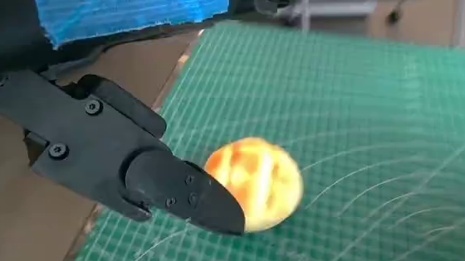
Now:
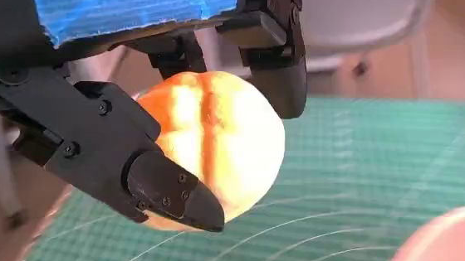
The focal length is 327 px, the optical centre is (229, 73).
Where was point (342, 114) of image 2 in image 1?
[408, 59]
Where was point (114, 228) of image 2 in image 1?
[201, 144]
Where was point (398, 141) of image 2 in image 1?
[463, 88]
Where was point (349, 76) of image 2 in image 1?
[382, 23]
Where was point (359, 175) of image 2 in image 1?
[425, 115]
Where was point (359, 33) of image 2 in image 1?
out of view
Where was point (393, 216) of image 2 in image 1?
[457, 153]
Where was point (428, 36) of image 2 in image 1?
out of view
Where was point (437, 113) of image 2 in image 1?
out of view
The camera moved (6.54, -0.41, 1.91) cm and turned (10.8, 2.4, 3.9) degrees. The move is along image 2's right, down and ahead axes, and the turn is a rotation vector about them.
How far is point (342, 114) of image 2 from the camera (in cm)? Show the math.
Match in image 1: (408, 59)
Lens distortion: small
Without the rotation = (408, 59) rotated by (-10.8, -2.4, -3.9) degrees = (392, 109)
Shift in x = 392 − 342 = 50 px
Pixels from centre = 392 − 229 = 163 px
Depth = (focal length × move right − pixels from centre × move ahead) ÷ shift = (327 × 6.54 − 163 × 1.91) ÷ 50 = (2138.58 − 311.33) ÷ 50 = 1827.25 ÷ 50 = 36.5 cm
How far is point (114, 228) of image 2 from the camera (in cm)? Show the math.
Match in image 1: (201, 144)
Lens distortion: small
Without the rotation = (201, 144) rotated by (-10.8, -2.4, -3.9) degrees = (192, 215)
Shift in x = 192 − 114 = 78 px
Pixels from centre = 192 − 229 = -37 px
Depth = (focal length × move right − pixels from centre × move ahead) ÷ shift = (327 × 6.54 − (-37) × 1.91) ÷ 78 = (2138.58 − (-70.67)) ÷ 78 = 2209.25 ÷ 78 = 28.3 cm
